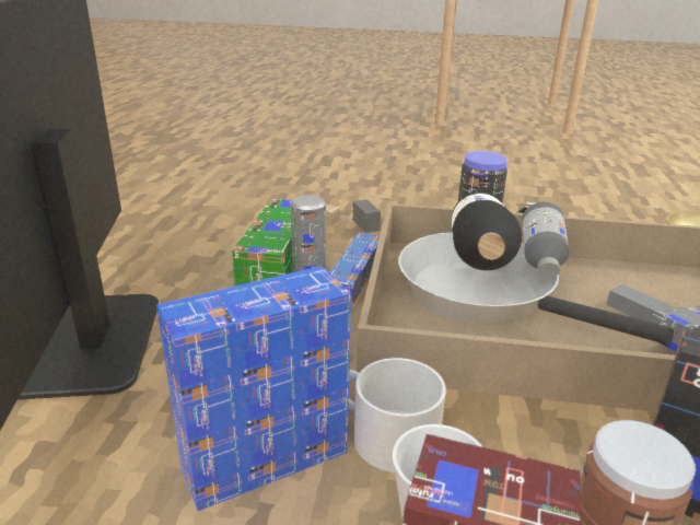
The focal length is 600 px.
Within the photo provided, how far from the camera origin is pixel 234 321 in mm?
496

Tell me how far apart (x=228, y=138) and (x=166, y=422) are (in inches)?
44.40

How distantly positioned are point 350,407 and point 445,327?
232mm

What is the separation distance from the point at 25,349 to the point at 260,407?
25.9 cm

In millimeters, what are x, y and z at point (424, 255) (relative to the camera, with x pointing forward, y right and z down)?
(993, 124, -12)

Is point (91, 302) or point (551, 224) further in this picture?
point (551, 224)

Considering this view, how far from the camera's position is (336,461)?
0.62m

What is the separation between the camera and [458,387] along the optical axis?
0.72 m

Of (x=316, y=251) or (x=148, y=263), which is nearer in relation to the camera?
(x=316, y=251)

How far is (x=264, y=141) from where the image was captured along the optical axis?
1637 millimetres

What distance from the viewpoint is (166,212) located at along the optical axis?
118.9 cm

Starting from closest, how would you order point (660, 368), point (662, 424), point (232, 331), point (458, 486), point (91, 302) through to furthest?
1. point (458, 486)
2. point (232, 331)
3. point (662, 424)
4. point (660, 368)
5. point (91, 302)

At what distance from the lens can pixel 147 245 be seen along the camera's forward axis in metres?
1.06

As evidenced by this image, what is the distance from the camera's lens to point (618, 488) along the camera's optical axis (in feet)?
1.55

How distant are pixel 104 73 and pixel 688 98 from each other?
228.1 centimetres

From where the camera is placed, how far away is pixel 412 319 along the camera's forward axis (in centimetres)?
85.7

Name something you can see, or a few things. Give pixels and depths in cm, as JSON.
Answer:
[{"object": "pan", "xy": [500, 288], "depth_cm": 93.6}, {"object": "monitor", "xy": [57, 216], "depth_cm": 68.2}, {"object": "block", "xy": [366, 216], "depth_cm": 110.7}, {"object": "bottle", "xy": [485, 232], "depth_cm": 72.6}]

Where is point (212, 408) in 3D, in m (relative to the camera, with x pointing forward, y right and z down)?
(0.519, -0.119, 0.126)
